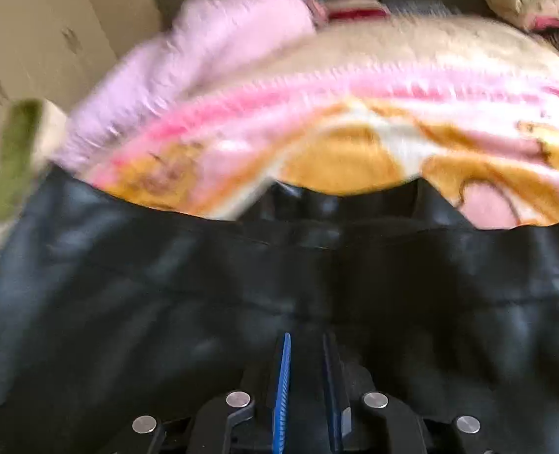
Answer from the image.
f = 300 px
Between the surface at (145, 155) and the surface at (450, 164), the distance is 44.6cm.
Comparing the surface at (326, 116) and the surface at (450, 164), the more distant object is the surface at (326, 116).
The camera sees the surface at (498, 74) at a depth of 40.3cm.
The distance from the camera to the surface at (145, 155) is 46.8cm.
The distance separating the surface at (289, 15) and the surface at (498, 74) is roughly 70.1cm.
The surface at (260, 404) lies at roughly 7.4cm from the camera.
